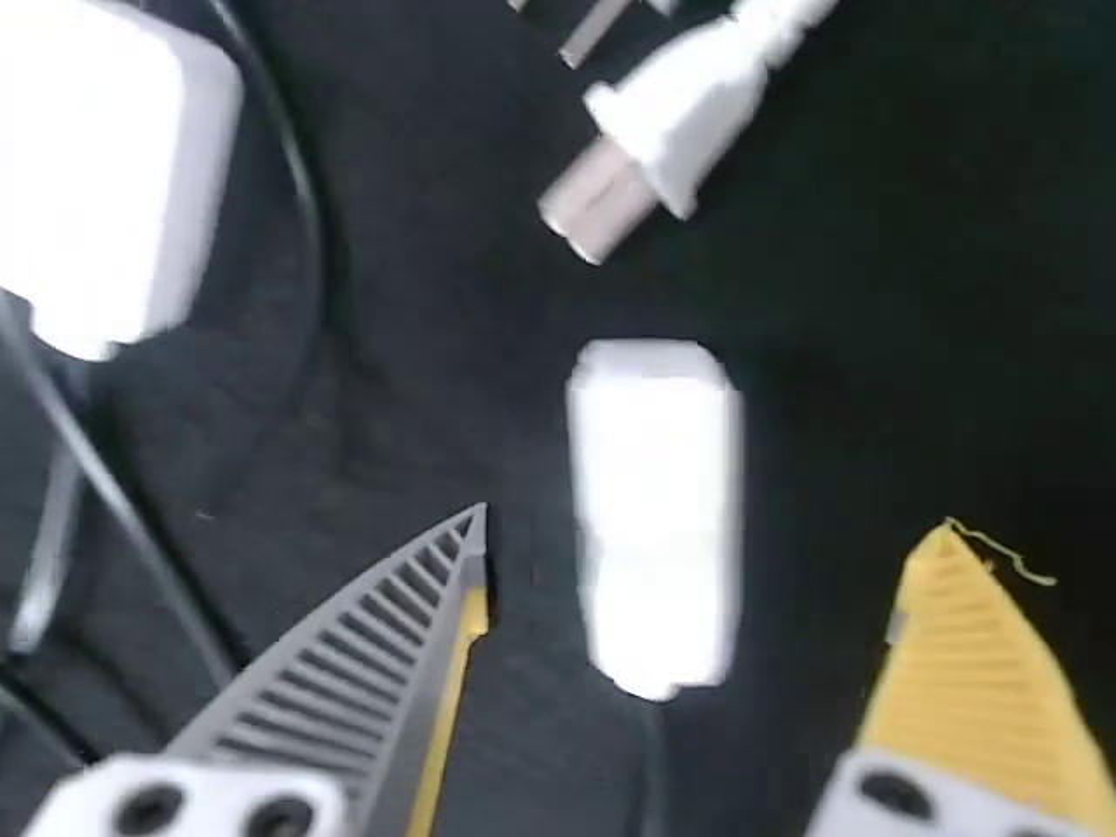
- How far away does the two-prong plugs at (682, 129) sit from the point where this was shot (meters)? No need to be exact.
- 0.14 m
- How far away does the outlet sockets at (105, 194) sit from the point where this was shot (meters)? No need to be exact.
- 0.14 m
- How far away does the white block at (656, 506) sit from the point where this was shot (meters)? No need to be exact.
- 0.14 m
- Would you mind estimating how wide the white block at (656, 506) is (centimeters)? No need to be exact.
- 3 cm
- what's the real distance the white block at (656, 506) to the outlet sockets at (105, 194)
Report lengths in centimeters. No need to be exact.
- 11 cm
